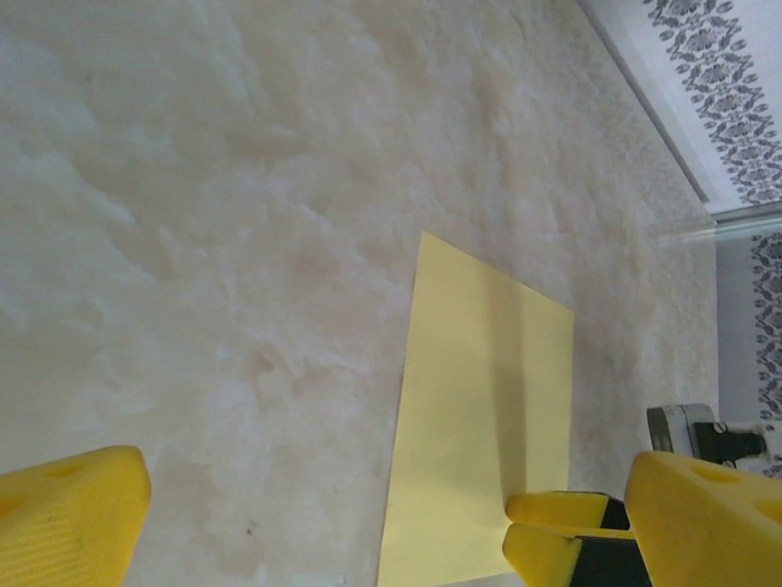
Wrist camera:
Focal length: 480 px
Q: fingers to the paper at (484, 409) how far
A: About 22.9 centimeters from the paper at (484, 409).
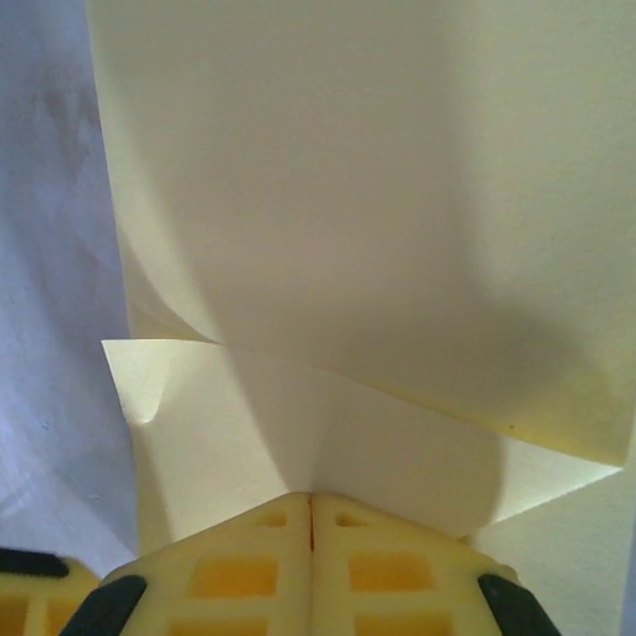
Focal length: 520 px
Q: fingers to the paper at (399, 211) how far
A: About 5.7 centimeters from the paper at (399, 211).
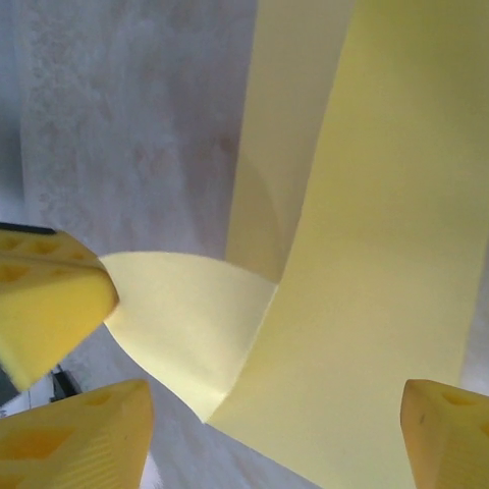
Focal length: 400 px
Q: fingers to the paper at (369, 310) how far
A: About 5.1 centimeters from the paper at (369, 310).
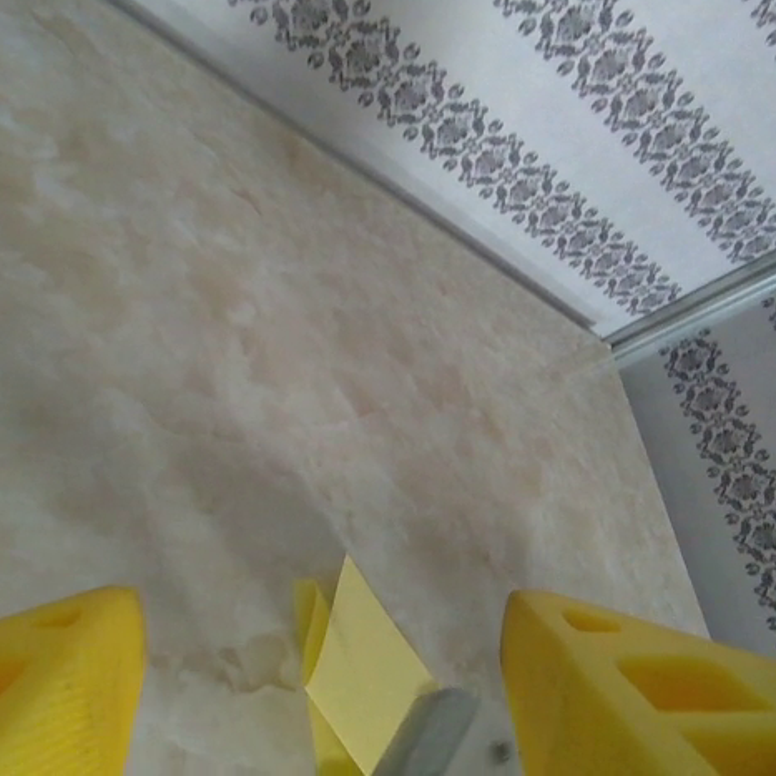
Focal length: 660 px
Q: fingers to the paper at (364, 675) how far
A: About 28.5 centimeters from the paper at (364, 675).
